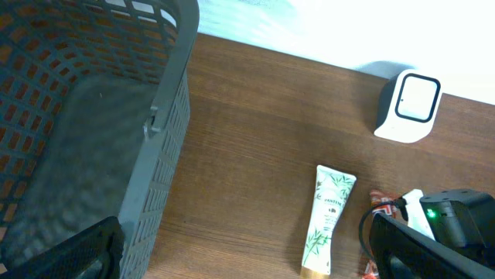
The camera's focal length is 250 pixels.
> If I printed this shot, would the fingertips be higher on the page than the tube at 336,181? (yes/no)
No.
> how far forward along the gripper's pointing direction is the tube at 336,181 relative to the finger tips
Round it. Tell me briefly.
Approx. 33 centimetres.
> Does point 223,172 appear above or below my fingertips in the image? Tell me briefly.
Point 223,172 appears above the fingertips in the image.
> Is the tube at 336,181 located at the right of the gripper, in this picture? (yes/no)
Yes
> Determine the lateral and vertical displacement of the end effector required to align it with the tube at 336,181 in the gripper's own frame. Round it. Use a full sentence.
It's 17 centimetres right and 21 centimetres down in the gripper's frame.
